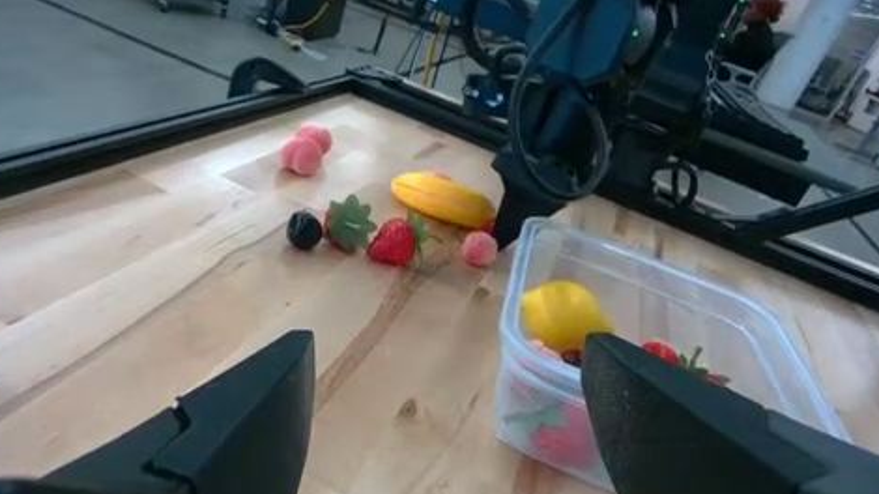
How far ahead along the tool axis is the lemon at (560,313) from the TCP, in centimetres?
25.2 cm

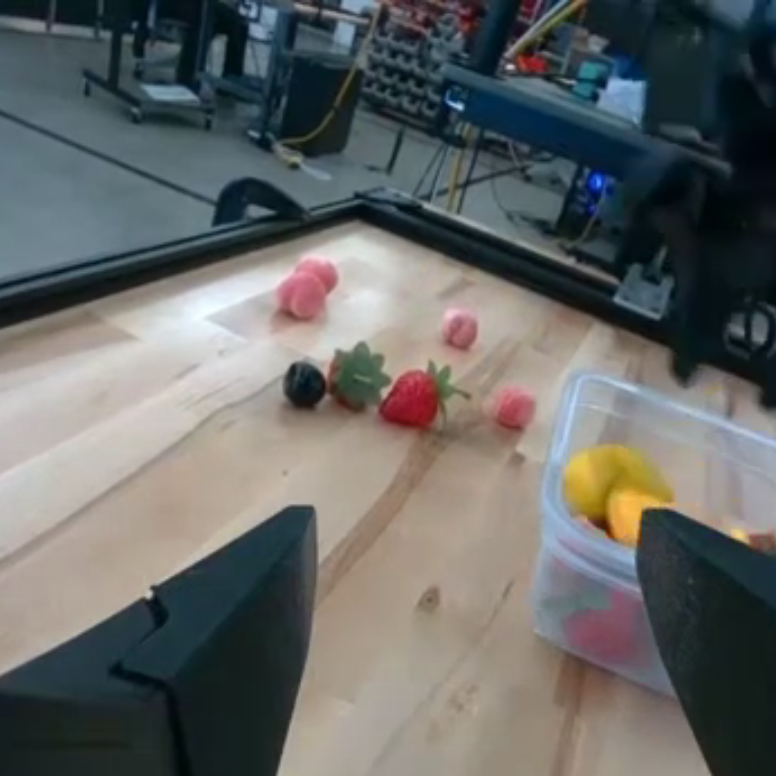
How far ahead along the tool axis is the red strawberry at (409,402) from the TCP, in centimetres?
32.7 cm

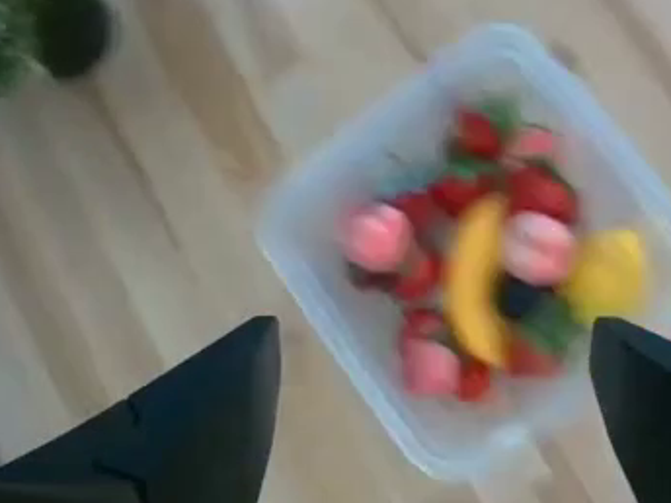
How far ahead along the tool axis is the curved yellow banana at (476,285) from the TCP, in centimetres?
20.9 cm

